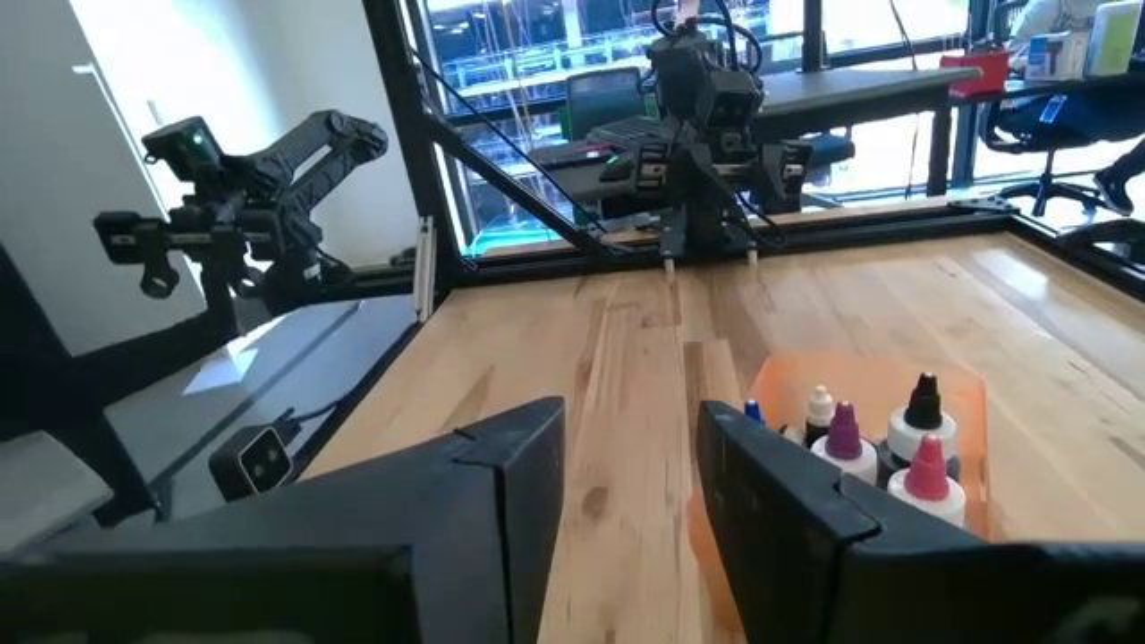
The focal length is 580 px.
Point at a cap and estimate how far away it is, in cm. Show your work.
Location: (927, 483)
Endpoints: (927, 435), (927, 499)
Apparent size = 499 - 435 = 64 px
Real size ≈ 2.4 cm
Depth = focal length * real size / apparent size = 580 * 2.4 / 64 = 21.8 cm
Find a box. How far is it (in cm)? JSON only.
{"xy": [1056, 63], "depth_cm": 188.1}
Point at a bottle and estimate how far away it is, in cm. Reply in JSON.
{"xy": [841, 448], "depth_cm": 24.2}
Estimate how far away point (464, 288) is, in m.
0.805
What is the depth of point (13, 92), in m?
2.386
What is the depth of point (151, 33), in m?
2.563
